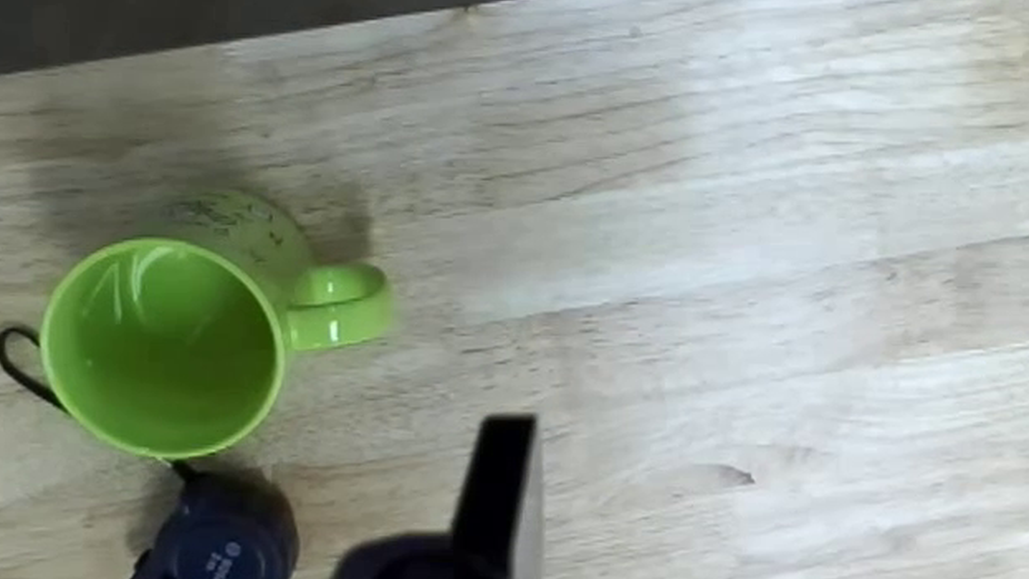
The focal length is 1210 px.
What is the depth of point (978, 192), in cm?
55.4
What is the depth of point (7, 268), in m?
0.524
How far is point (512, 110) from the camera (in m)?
0.523
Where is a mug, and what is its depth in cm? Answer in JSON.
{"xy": [194, 305], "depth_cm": 53.0}
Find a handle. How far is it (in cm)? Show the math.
Position in the image: (341, 308)
Endpoints: (284, 309), (392, 303)
Span in the image = √((392 − 284)² + (309 − 303)²) = 108 px
True span ≈ 4.2 cm
Depth = focal length × true span / span in the image = 1210 × 4.2 / 108 = 47.1 cm
